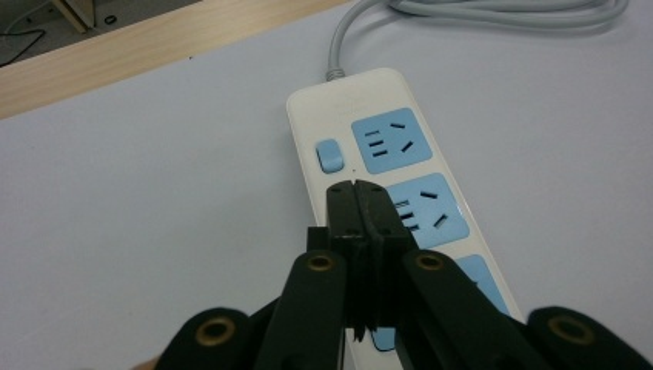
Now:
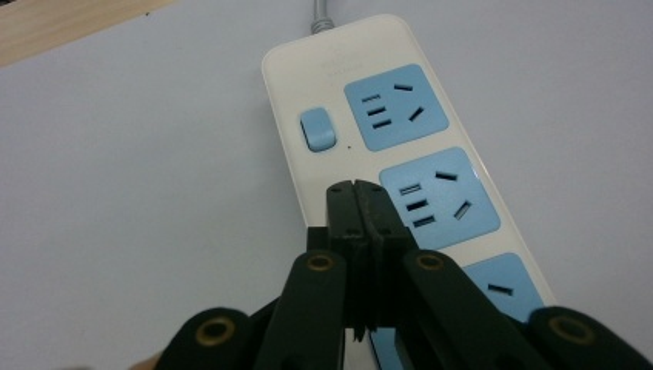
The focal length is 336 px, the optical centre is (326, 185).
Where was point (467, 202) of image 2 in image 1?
[444, 215]
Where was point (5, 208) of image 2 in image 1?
[69, 211]
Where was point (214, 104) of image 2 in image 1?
[244, 133]
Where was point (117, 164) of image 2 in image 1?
[162, 178]
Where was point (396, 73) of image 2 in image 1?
[393, 114]
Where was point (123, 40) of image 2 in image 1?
[170, 79]
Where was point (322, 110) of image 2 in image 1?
[333, 141]
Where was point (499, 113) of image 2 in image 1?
[477, 148]
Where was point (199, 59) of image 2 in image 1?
[232, 96]
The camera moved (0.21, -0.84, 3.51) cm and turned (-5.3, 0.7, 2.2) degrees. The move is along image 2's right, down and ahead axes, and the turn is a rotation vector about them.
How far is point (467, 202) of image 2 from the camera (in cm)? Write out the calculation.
Same point in image 1: (444, 215)
Lens distortion: small
With the camera's turn undone = (444, 215) rotated by (5.3, -0.7, -2.2) degrees = (439, 179)
Disparity in x = 439 − 467 = -28 px
Pixels from centre = 439 − 326 = 113 px
Depth = (focal length × move right − pixels from centre × move ahead) ÷ disparity = (336 × 0.21 − 113 × 3.51) ÷ (-28) = (70.56 − 396.63) ÷ (-28) = -326.07 ÷ (-28) = 11.6 cm
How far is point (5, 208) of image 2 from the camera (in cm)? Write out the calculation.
Same point in image 1: (69, 211)
Lens distortion: small
With the camera's turn undone = (69, 211) rotated by (5.3, -0.7, -2.2) degrees = (64, 190)
Disparity in x = 64 − 5 = 59 px
Pixels from centre = 64 − 326 = -262 px
Depth = (focal length × move right − pixels from centre × move ahead) ÷ disparity = (336 × 0.21 − (-262) × 3.51) ÷ 59 = (70.56 − (-919.62)) ÷ 59 = 990.18 ÷ 59 = 16.8 cm
